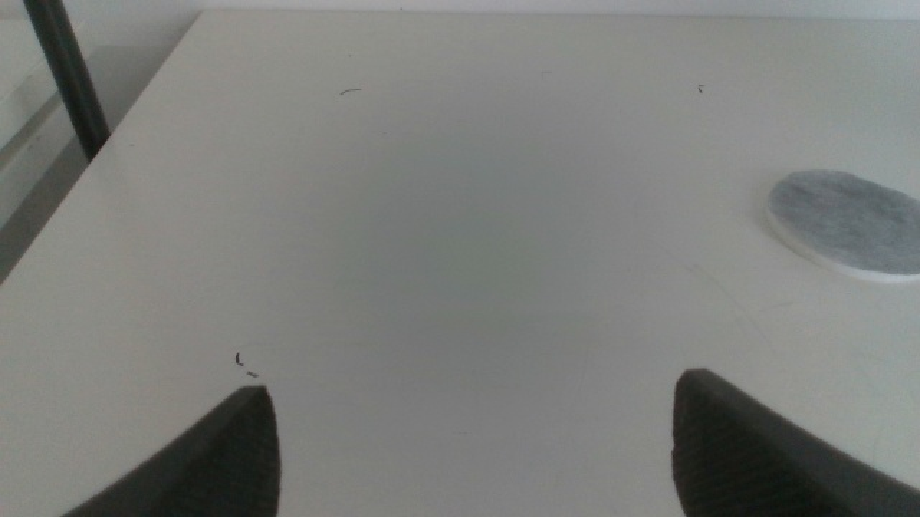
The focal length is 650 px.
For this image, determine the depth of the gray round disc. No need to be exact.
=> ~34 cm
